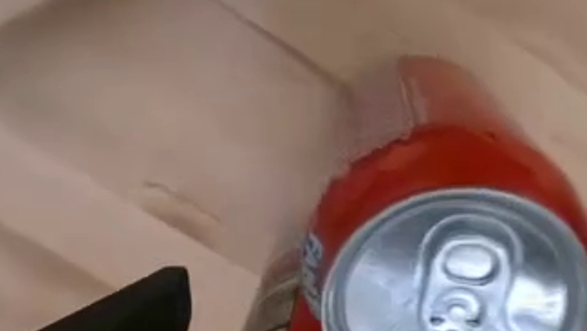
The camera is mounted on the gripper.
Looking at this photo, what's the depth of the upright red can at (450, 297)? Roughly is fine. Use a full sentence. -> The camera is separated from the upright red can at (450, 297) by 10 centimetres.
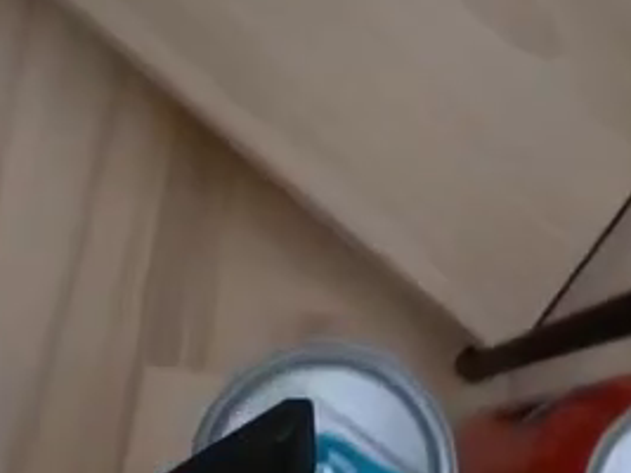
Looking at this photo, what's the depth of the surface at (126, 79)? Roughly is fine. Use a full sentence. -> The camera is separated from the surface at (126, 79) by 30 centimetres.
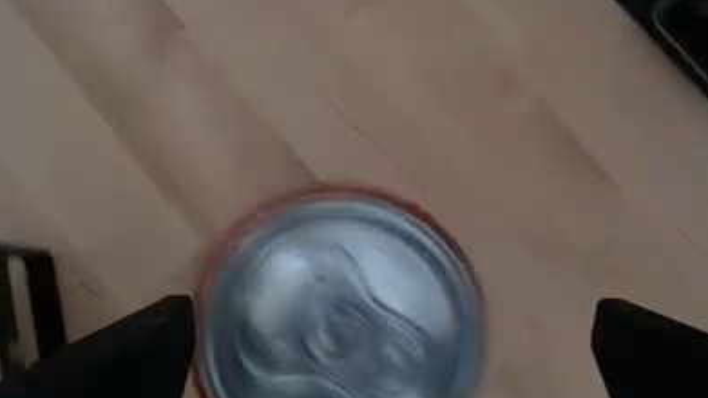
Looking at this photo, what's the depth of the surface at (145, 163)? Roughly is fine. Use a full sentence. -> The camera is separated from the surface at (145, 163) by 24 centimetres.
